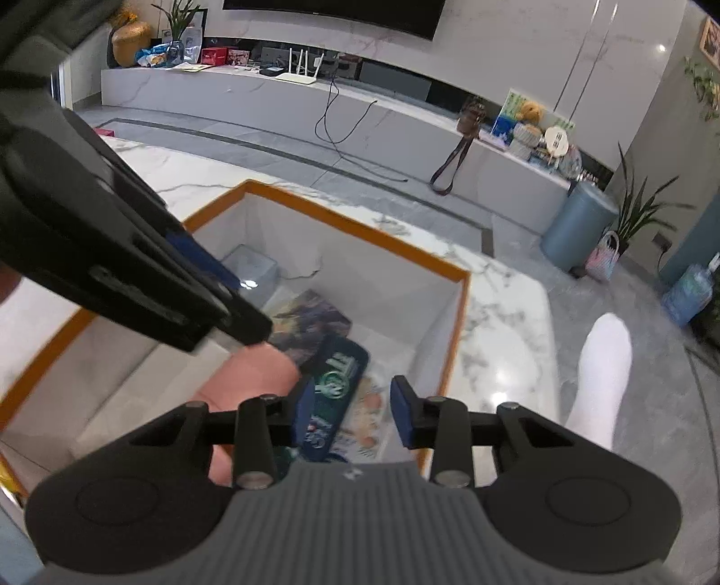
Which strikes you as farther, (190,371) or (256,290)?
(256,290)

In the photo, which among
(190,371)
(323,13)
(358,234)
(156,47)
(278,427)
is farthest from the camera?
(156,47)

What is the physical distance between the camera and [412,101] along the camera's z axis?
154.0 centimetres

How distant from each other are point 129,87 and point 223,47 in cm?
74.7

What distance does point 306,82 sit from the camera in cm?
142.3

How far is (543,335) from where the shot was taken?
415 millimetres

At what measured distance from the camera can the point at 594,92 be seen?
1135mm

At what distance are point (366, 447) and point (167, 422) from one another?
8.44 inches

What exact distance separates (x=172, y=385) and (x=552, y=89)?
1.893 m

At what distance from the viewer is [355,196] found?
1.341 meters

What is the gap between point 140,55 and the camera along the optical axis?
1.466 m

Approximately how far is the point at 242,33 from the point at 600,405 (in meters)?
2.278

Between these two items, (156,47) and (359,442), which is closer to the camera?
(359,442)

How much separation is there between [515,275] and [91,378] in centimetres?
55.0

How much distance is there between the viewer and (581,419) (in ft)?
0.952

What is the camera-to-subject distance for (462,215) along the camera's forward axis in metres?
1.449

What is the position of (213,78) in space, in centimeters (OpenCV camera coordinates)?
(-79.1, -125.5, 146.3)

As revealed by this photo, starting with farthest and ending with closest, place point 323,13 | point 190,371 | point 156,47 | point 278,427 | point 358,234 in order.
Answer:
point 156,47
point 323,13
point 358,234
point 190,371
point 278,427

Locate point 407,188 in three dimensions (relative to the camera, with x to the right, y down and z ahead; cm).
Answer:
(23.8, -53.2, 149.3)

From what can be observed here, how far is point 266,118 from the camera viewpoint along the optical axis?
1.569 metres

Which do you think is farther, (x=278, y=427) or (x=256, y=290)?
(x=256, y=290)

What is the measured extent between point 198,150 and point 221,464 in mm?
1596

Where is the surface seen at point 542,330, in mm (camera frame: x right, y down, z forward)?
(262, 37, 423)
